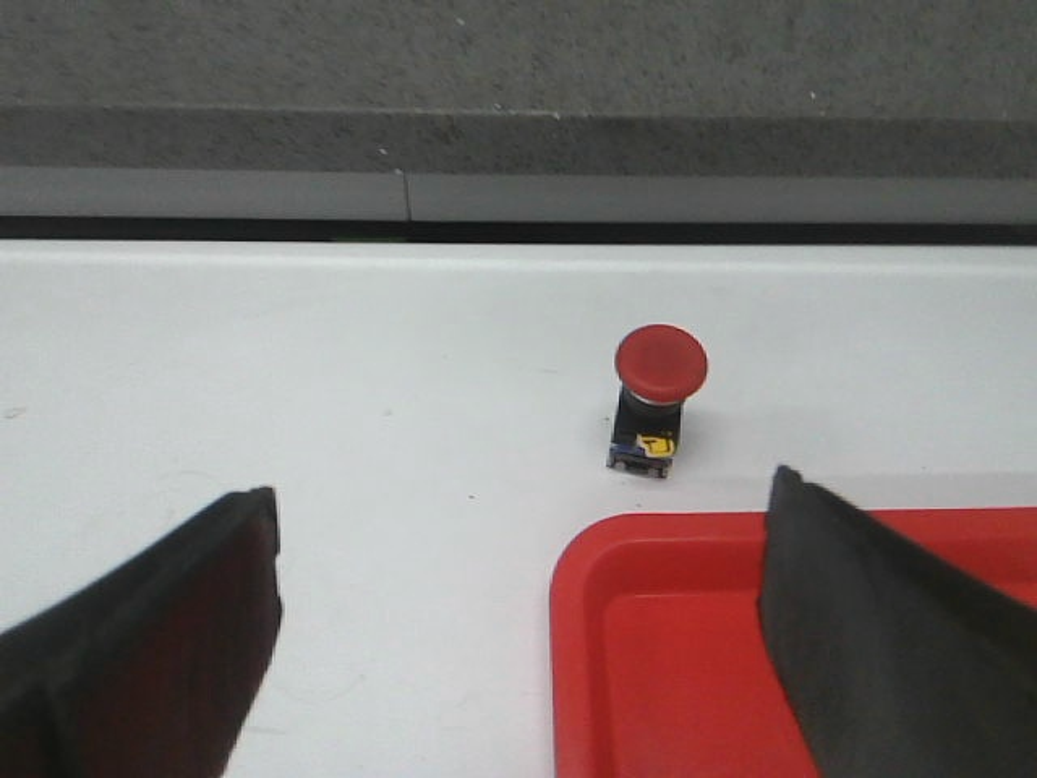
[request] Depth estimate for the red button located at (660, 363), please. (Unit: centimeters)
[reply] Its depth is about 33.1 centimeters.
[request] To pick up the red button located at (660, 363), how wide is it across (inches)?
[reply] Just about 1.4 inches.
